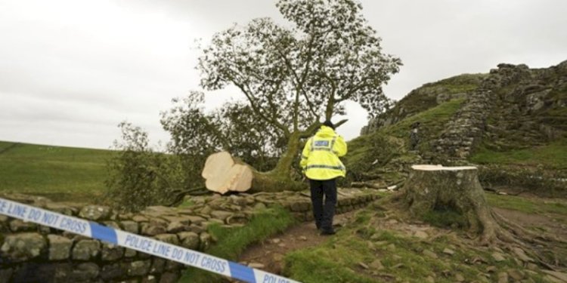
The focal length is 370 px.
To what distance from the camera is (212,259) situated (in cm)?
514

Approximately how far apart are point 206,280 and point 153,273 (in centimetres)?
82

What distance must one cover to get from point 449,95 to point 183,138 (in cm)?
4262

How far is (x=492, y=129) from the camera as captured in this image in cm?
2644

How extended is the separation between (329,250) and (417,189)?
368 cm

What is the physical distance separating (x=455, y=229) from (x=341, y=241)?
2.97 metres

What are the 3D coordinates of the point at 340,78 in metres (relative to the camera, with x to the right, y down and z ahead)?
(2.79, -3.07, 18.11)

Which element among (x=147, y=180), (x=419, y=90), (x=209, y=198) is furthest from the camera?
(x=419, y=90)

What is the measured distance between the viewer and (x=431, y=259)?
672 cm

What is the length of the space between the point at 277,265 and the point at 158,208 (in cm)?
291

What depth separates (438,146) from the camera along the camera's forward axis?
23797mm

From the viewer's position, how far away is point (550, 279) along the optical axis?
6.46 m

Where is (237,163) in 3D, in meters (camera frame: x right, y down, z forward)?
(-1.35, 0.64, 10.73)

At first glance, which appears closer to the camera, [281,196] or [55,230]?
[55,230]

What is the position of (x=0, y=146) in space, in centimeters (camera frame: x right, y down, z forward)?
(-5877, 110, 7694)

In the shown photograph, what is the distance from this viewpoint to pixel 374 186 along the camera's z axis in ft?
57.4

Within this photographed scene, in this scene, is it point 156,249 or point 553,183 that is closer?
point 156,249

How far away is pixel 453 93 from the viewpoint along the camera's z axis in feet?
168

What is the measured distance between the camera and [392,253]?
6.87 metres

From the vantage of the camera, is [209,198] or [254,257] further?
[209,198]

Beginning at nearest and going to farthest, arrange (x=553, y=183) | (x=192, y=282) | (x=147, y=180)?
(x=192, y=282), (x=553, y=183), (x=147, y=180)

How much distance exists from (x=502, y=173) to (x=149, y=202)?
17.7 m

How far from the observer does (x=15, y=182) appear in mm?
46062
